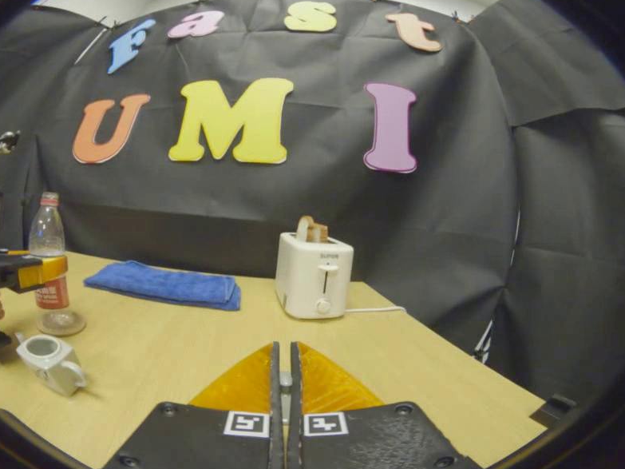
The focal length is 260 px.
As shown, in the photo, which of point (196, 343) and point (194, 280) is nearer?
point (196, 343)

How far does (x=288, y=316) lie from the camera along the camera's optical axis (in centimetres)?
46.9

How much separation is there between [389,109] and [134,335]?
0.801 metres

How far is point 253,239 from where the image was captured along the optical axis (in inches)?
26.27

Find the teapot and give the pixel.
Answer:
(49,363)

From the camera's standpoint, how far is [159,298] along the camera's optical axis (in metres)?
0.432

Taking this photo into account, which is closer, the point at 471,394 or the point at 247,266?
the point at 471,394

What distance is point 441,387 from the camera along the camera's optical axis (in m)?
0.257

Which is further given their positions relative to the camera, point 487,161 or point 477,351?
point 477,351

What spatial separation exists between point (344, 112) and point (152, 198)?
1.928 ft

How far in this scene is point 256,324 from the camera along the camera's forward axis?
16.31 inches

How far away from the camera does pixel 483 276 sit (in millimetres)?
698

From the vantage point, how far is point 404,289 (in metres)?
0.711

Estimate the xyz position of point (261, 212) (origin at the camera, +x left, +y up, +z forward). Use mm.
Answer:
(128, 66, 657)

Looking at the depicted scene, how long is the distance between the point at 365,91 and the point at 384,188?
0.317 m

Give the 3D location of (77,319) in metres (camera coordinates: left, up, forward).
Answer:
(0.363, -0.147, 0.265)

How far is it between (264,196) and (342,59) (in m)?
0.535

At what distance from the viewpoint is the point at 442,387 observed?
0.256 meters
